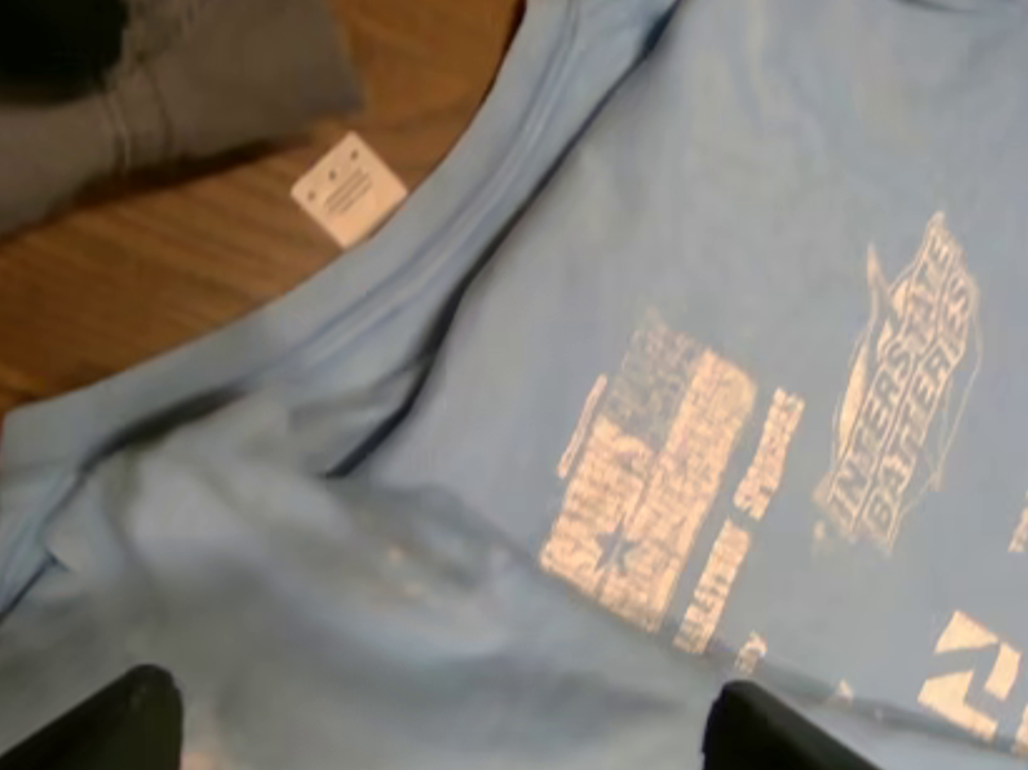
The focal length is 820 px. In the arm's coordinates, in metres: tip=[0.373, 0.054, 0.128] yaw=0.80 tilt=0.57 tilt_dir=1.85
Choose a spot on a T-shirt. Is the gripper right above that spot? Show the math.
T-shirt: at (806, 412)
Where the gripper would land: (292, 559)
Error right in the picture ≈ 0.173 m
Error up in the picture ≈ 0.045 m
Picture right, in the arm's axes = (cos(yaw), sin(yaw)) = (cos(0.80), sin(0.80)) = (0.697, 0.717)
Picture up, in the arm's axes = (-sin(yaw), cos(yaw)) = (-0.717, 0.697)
Move = error right · picture right + error up · picture up = 0.173 · (0.697, 0.717) + 0.045 · (-0.717, 0.697) = (0.088, 0.155) m
Goal = tip + move = (0.373, 0.054) + (0.088, 0.155) = (0.461, 0.209) m
Distance to move = √(0.088² + 0.155²) = 0.178 m
Lined up (within 0.02 m)? 0.178 ≥ 0.02, so no
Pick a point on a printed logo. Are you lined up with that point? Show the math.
Printed logo: at (916, 349)
Where the gripper would land: (292, 559)
Error right in the picture ≈ 0.222 m
Error up in the picture ≈ 0.069 m
Picture right, in the arm's axes = (cos(yaw), sin(yaw)) = (cos(0.80), sin(0.80)) = (0.697, 0.717)
Picture up, in the arm's axes = (-sin(yaw), cos(yaw)) = (-0.717, 0.697)
Move = error right · picture right + error up · picture up = 0.222 · (0.697, 0.717) + 0.069 · (-0.717, 0.697) = (0.105, 0.207) m
Goal = tip + move = (0.373, 0.054) + (0.105, 0.207) = (0.478, 0.261) m
Distance to move = √(0.105² + 0.207²) = 0.232 m
Lined up (within 0.02 m)? 0.232 ≥ 0.02, so no
